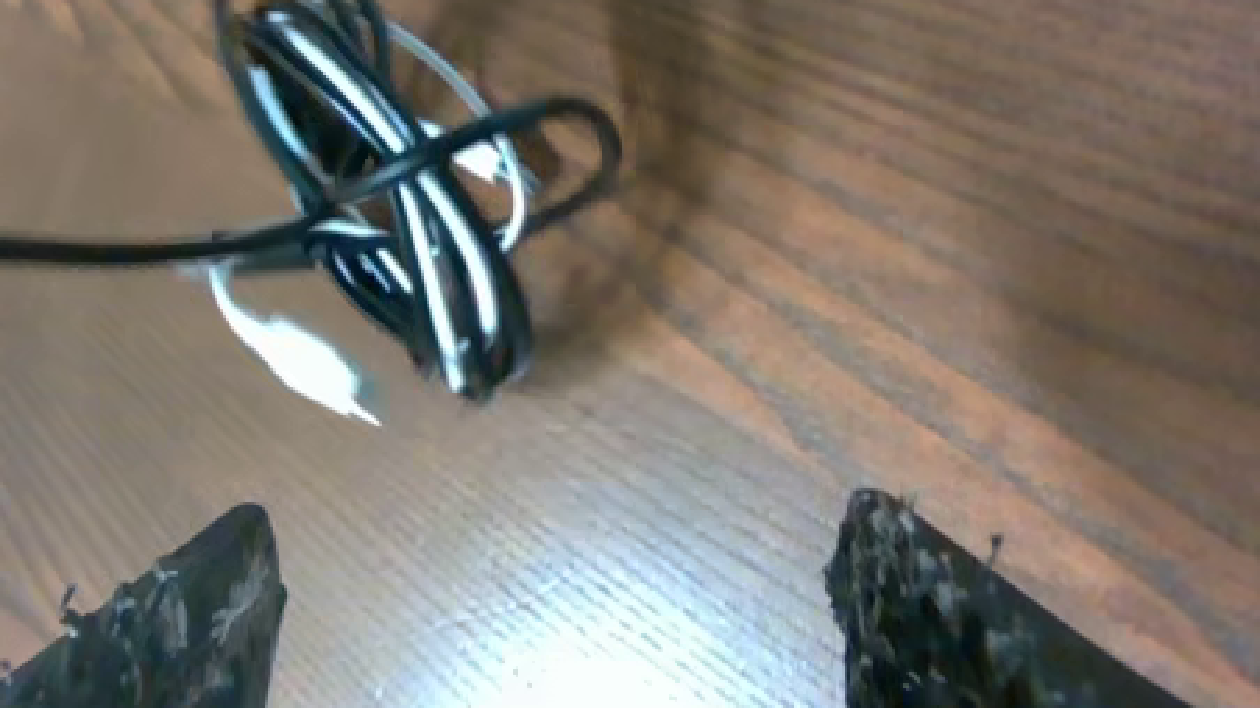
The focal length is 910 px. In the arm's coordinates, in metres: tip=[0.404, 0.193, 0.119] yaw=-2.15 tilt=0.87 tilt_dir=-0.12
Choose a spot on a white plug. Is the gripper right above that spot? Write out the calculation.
White plug: at (308, 366)
Spot straight below the gripper: (802, 585)
Offset right in the image ≈ -0.146 m
Offset up in the image ≈ 0.063 m
Image right, in the arm's axes = (cos(yaw), sin(yaw)) = (cos(-2.15), sin(-2.15)) = (-0.547, -0.837)
Image up, in the arm's axes = (-sin(yaw), cos(yaw)) = (0.837, -0.547)
Move = offset right * image right + offset up * image up = -0.146 * (-0.547, -0.837) + 0.063 * (0.837, -0.547) = (0.133, 0.088) m
Goal = tip + move = (0.404, 0.193) + (0.133, 0.088) = (0.537, 0.281) m
Length of the move = sqrt(0.133^2 + 0.088^2) = 0.159 m
Lined up (within 0.02 m)? 0.159 >= 0.02, so no
